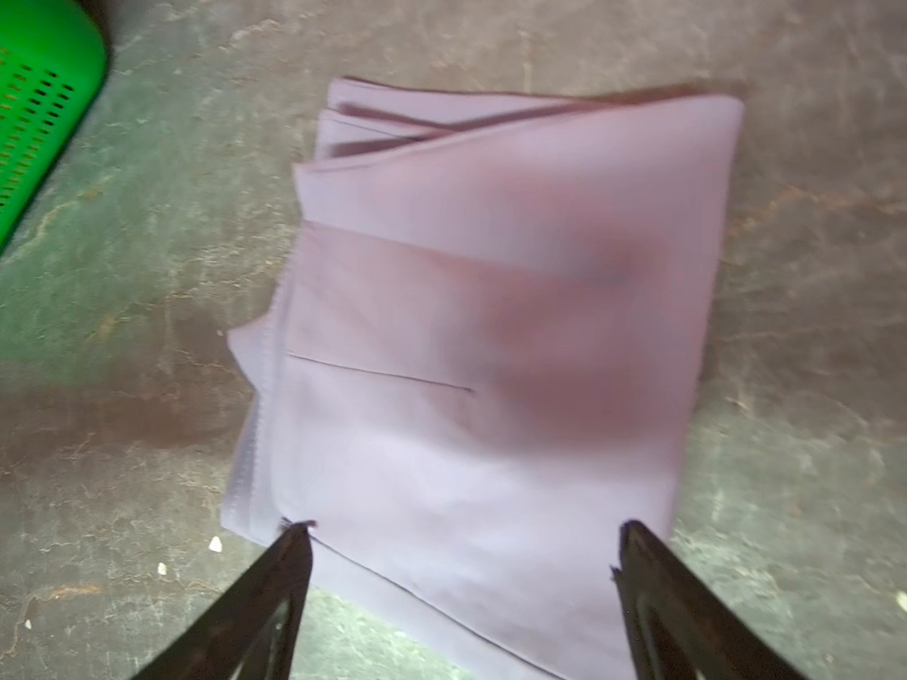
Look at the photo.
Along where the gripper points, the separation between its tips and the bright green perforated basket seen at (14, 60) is 22 centimeters.
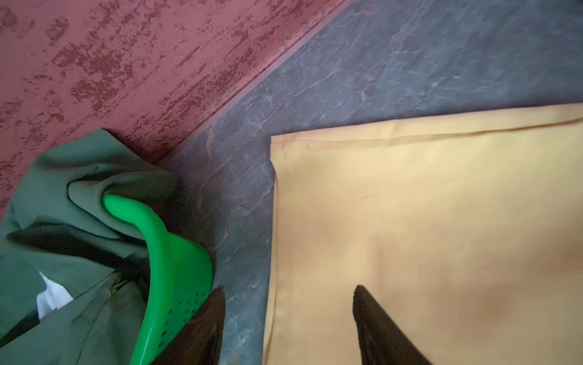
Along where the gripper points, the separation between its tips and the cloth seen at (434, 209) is 8 centimeters.
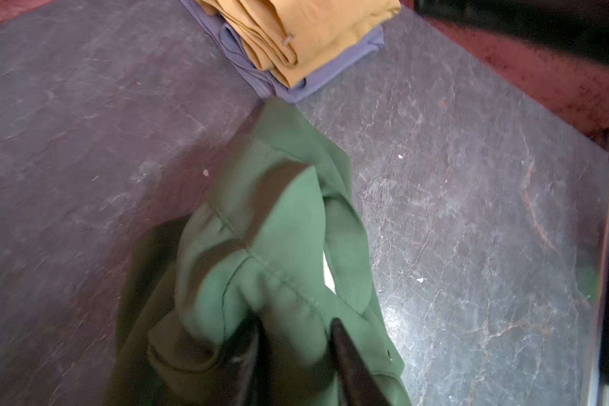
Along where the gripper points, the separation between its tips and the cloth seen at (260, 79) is 26 centimeters.
